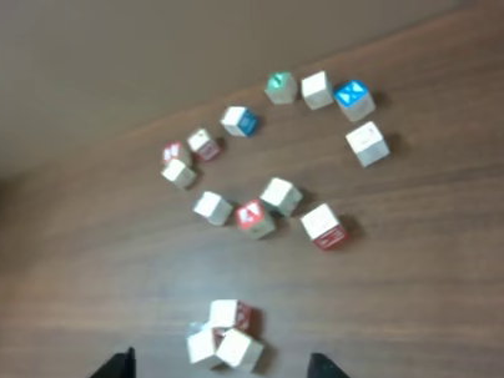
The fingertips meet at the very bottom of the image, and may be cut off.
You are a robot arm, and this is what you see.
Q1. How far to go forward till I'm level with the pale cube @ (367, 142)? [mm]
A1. 343mm.

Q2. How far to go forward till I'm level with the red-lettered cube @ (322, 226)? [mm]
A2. 293mm.

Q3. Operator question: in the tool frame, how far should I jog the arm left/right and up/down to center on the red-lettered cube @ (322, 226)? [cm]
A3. 9.9cm to the right, 9.8cm down.

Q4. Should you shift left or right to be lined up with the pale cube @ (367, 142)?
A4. Right.

